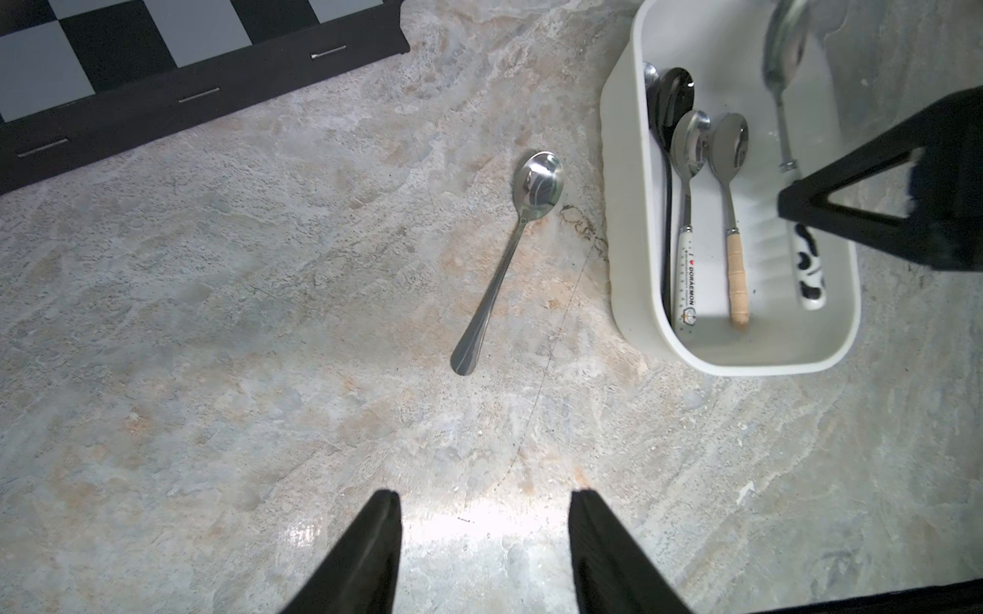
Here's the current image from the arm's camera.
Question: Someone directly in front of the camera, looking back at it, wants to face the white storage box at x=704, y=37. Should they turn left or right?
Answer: Left

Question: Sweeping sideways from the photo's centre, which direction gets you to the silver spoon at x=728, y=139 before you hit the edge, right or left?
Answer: Right

